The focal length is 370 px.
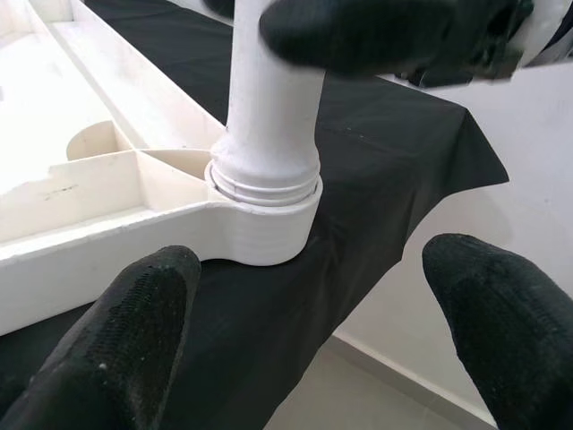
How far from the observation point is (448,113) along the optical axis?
1.473 feet

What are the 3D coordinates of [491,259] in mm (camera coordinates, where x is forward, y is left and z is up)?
(76, -42, -9)

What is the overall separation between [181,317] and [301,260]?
142 mm

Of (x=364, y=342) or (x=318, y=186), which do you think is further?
(x=364, y=342)

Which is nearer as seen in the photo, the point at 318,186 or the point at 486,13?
the point at 486,13

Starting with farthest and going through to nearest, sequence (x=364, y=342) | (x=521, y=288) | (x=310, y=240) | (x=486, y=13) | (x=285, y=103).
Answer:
(x=364, y=342)
(x=310, y=240)
(x=285, y=103)
(x=486, y=13)
(x=521, y=288)

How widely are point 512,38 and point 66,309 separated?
210 millimetres

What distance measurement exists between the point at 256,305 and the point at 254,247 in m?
0.031

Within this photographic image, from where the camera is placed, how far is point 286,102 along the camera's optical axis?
16.6cm

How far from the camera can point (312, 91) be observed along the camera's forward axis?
17.0 cm

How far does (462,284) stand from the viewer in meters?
0.078

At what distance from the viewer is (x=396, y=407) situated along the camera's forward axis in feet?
2.831

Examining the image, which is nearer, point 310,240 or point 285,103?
point 285,103

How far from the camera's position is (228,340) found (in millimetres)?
175

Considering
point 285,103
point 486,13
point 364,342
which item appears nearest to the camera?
point 486,13

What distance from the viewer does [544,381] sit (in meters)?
0.060

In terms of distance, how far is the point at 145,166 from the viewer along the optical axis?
0.666 feet

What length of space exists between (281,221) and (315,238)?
0.051 meters

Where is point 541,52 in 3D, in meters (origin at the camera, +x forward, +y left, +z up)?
(0.148, -0.103, 0.066)

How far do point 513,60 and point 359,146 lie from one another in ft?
0.641

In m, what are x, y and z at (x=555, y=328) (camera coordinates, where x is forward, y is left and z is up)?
(0.060, -0.044, -0.019)

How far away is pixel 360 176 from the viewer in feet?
0.964

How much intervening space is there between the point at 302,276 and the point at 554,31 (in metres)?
0.163
